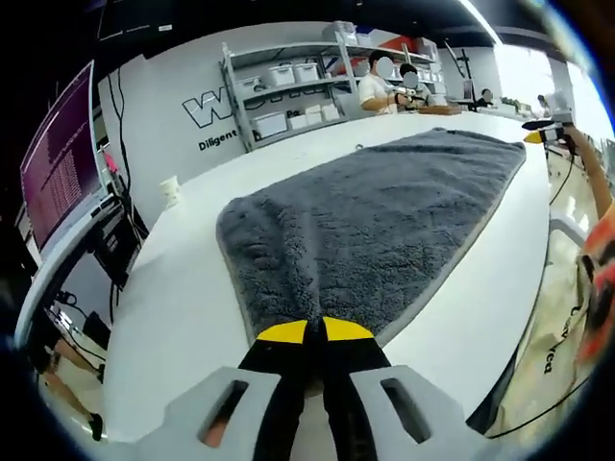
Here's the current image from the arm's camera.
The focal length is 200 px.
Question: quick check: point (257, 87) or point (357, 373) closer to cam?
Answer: Point (357, 373).

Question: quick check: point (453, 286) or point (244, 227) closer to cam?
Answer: Point (453, 286).

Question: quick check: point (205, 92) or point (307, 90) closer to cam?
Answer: Point (205, 92).

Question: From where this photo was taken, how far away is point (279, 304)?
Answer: 0.14 meters.

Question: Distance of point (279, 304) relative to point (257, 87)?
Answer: 2.34 meters.

